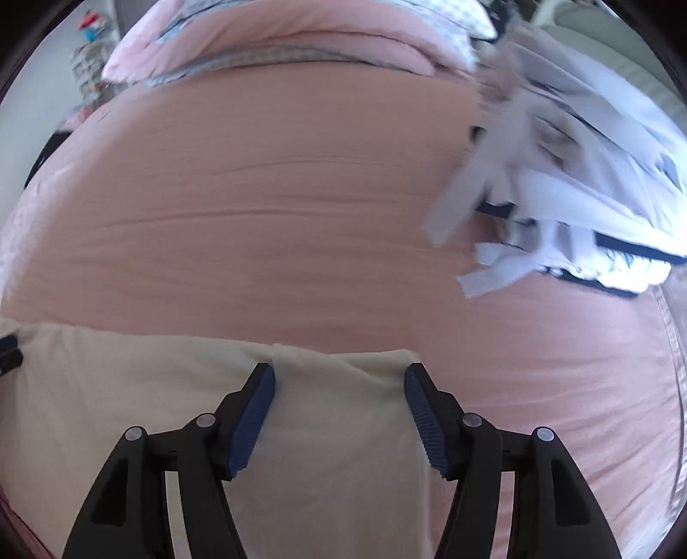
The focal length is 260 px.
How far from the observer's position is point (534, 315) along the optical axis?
14.4 cm

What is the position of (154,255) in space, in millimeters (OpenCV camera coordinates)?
(-144, -33, 163)

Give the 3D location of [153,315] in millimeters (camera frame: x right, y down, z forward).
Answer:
(-125, 11, 141)

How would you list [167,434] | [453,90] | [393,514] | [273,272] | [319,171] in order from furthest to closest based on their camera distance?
[453,90]
[319,171]
[273,272]
[393,514]
[167,434]

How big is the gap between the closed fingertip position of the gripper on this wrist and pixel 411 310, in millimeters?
50

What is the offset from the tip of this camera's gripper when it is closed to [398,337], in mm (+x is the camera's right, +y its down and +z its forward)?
(29, -16, 9)

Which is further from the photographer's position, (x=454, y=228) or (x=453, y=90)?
(x=453, y=90)

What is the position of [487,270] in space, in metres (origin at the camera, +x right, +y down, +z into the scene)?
(0.098, -0.019, 0.159)

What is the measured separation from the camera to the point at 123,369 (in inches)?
4.84

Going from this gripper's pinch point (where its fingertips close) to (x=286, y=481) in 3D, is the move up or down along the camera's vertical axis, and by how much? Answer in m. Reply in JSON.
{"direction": "down", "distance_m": 0.053}

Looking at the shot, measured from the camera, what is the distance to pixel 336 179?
0.639 feet

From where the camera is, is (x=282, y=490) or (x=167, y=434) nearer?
(x=167, y=434)

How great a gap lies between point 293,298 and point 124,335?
12.5 cm

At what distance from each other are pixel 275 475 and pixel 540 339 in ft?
0.573

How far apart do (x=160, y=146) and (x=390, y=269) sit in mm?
338

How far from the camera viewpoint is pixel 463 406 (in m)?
0.120

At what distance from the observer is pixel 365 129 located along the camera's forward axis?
236 millimetres

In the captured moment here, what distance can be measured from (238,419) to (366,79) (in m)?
0.480

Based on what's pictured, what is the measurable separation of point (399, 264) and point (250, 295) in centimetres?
9.1

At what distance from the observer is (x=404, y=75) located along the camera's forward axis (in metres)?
0.354

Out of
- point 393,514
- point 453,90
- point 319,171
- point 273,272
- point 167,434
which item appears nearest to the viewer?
point 167,434

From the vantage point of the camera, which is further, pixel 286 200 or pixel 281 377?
pixel 286 200

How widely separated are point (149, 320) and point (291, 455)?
12.3cm

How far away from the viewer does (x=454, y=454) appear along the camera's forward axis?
0.063 meters

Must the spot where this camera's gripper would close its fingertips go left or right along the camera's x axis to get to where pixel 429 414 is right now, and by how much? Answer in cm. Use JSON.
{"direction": "right", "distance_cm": 2.9}

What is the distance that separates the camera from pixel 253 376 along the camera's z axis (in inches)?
4.20

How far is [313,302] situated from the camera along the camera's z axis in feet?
0.482
